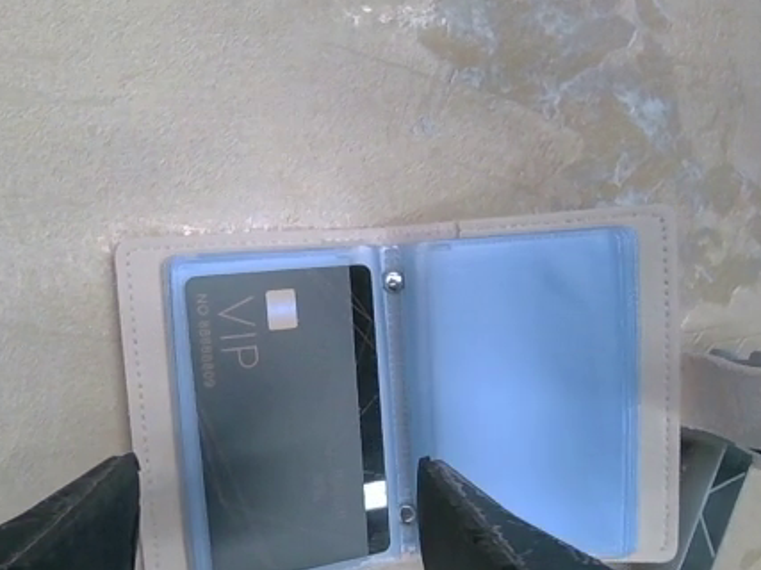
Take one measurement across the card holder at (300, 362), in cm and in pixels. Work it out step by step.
Real span ≈ 15.2 cm
Opposite edges: (133, 429), (674, 382)
Span in pixels = √((674 - 133)² + (429 - 382)²) = 543 px
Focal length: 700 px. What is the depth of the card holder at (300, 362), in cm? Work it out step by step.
Distance from the camera = focal length · real span / span in pixels = 700 · 15.2 / 543 = 19.6 cm
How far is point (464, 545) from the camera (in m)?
0.103
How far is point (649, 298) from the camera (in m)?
0.200
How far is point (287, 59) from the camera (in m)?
0.197
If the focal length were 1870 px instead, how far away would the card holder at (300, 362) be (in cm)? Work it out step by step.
Distance from the camera = focal length · real span / span in pixels = 1870 · 15.2 / 543 = 52.3 cm
